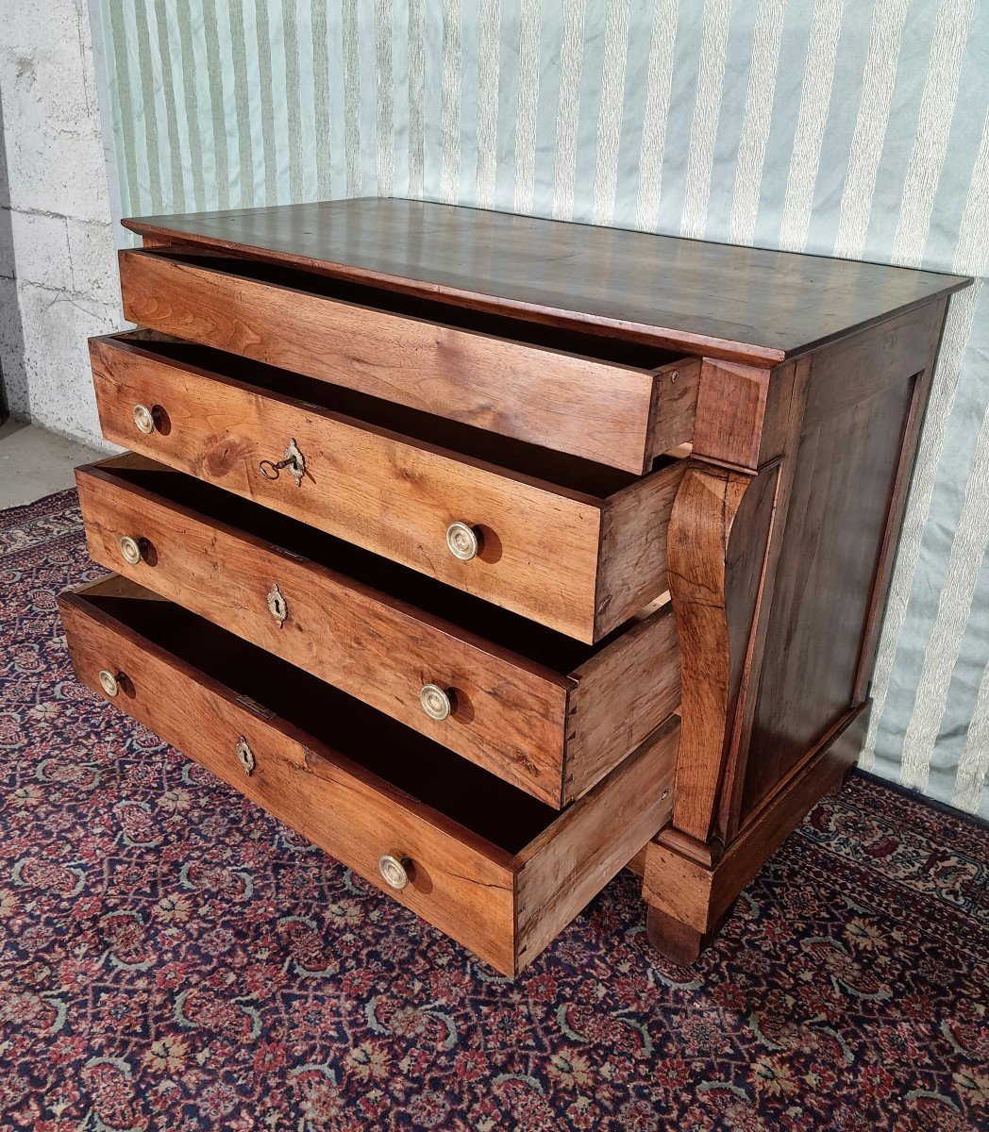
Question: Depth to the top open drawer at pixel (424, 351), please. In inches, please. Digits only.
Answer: 86.3

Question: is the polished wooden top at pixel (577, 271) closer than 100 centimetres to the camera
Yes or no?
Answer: No.

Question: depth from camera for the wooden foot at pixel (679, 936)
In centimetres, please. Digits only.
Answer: 245.0

